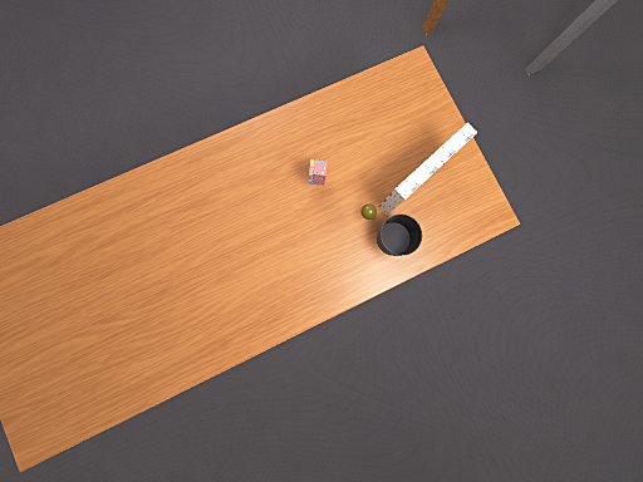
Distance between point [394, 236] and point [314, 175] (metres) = 0.291
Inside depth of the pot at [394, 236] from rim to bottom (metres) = 0.083
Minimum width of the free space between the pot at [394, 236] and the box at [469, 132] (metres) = 0.017
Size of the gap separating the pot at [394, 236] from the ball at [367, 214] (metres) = 0.031
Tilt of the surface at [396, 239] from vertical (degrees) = 90
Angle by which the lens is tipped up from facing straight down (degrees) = 7
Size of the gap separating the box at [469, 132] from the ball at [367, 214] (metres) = 0.015
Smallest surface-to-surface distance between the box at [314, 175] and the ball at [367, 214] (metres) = 0.127
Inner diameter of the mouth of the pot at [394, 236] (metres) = 0.107
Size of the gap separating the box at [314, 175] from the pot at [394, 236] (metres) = 0.198
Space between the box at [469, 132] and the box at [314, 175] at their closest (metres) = 0.169
